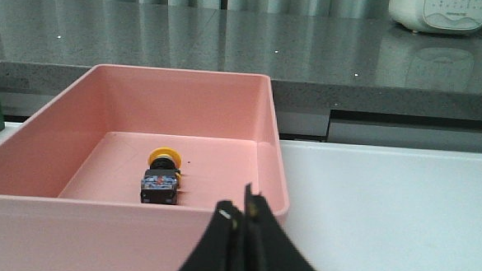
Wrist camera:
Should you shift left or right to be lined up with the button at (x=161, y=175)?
left
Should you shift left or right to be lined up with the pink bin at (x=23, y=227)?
left
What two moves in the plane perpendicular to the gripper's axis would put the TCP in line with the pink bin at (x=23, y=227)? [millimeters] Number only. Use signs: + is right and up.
[-152, -101]
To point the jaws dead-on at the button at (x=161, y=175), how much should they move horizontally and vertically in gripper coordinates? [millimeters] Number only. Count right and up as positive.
[-85, -140]
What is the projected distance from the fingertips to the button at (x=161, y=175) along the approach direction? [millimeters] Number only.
290
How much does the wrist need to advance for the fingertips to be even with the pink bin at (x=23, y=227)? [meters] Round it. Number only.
0.14
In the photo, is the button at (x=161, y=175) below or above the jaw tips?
above
